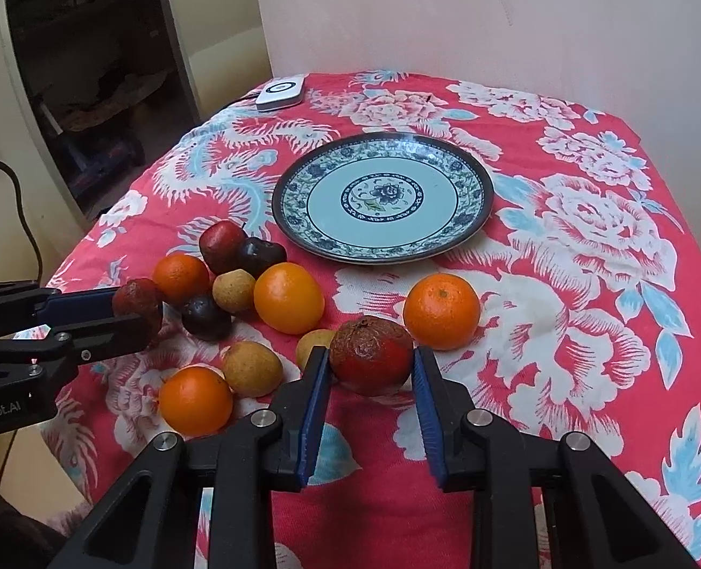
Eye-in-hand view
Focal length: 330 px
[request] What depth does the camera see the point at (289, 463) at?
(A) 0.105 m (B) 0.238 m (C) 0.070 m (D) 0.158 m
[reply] (C)
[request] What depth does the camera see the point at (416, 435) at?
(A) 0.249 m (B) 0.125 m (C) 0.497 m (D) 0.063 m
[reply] (B)
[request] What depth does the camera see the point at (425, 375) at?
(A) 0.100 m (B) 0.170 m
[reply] (A)
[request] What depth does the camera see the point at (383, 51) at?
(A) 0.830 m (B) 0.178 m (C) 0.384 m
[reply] (C)
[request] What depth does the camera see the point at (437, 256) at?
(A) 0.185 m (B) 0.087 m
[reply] (A)
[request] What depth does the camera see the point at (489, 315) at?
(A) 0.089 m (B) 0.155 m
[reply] (B)
